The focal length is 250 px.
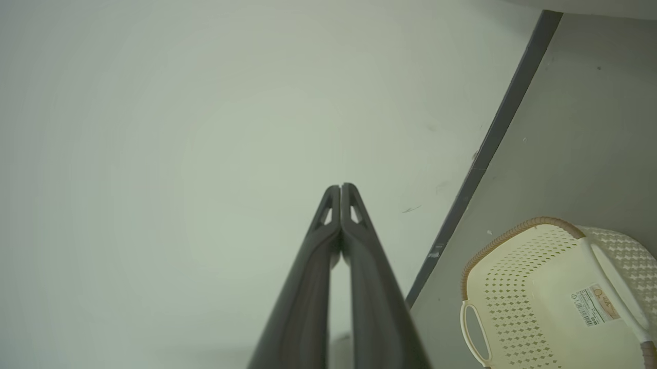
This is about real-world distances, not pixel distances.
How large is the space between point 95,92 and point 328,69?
412mm

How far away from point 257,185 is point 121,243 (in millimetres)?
400

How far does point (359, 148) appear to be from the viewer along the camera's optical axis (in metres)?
0.571

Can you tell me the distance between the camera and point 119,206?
573mm

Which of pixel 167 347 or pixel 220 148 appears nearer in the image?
pixel 220 148

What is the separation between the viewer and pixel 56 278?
688 mm

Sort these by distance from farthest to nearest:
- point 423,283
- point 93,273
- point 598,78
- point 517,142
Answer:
point 423,283 → point 93,273 → point 517,142 → point 598,78

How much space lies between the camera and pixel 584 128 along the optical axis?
41.2 cm

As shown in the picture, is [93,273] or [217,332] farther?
[217,332]

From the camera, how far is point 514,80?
50.9 cm

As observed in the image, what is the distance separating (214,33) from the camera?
407 mm

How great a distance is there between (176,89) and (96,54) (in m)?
0.126

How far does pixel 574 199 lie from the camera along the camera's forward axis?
1.408 ft

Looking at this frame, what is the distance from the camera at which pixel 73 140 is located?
0.470 metres

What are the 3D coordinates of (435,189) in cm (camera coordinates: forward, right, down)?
(67.0, 28.4, 2.1)

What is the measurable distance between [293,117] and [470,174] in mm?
470

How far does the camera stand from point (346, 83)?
0.481m

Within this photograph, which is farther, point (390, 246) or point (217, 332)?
point (217, 332)

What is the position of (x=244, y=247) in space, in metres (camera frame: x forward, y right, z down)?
(0.716, -0.233, 0.186)

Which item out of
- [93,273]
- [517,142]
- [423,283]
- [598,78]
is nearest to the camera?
[598,78]

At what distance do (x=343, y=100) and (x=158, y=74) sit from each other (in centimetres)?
33.2

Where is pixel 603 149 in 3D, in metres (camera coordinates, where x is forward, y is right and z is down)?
(0.383, 0.441, -0.051)

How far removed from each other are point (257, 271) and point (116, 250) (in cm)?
37.8
